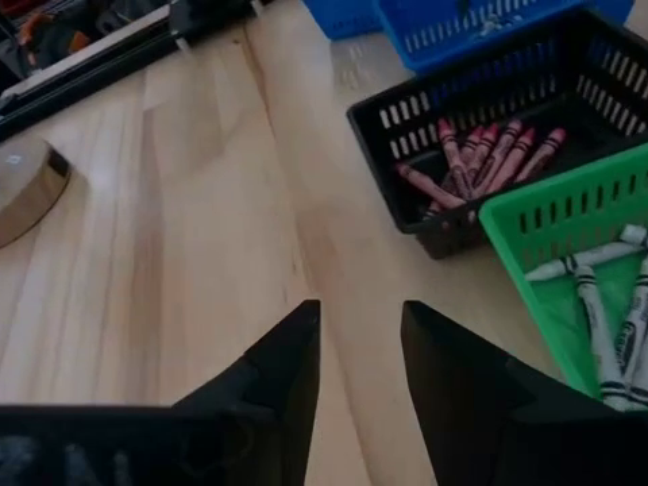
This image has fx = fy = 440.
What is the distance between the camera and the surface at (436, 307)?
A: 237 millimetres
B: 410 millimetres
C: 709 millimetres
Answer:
A
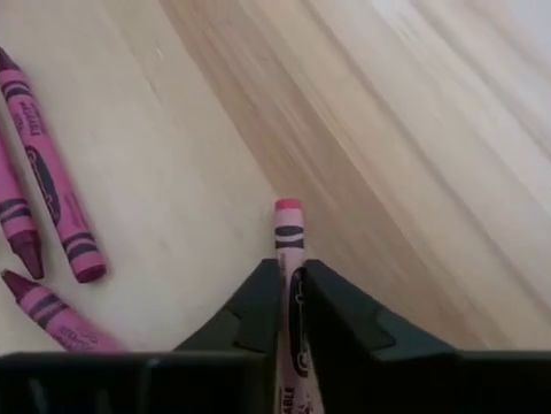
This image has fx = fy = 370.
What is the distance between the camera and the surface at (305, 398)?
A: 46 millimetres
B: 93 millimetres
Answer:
B
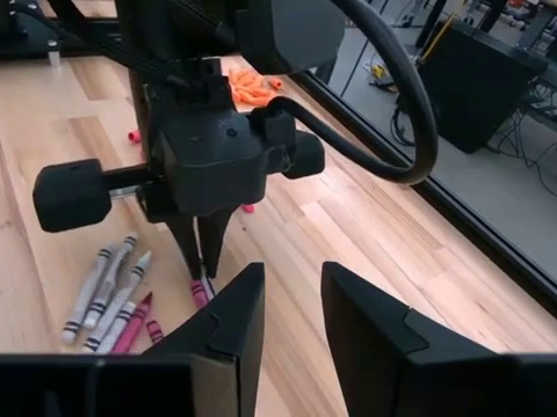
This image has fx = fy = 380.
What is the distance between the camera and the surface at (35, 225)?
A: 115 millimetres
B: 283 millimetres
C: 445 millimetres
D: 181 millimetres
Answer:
B
